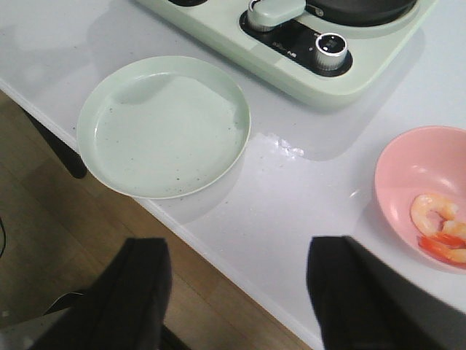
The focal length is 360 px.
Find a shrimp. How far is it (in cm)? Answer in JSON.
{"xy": [426, 203], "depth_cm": 35.0}
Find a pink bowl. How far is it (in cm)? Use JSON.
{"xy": [421, 162], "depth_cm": 35.1}
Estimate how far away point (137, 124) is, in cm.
40.5
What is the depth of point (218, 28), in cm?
39.7
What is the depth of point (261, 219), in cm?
35.5
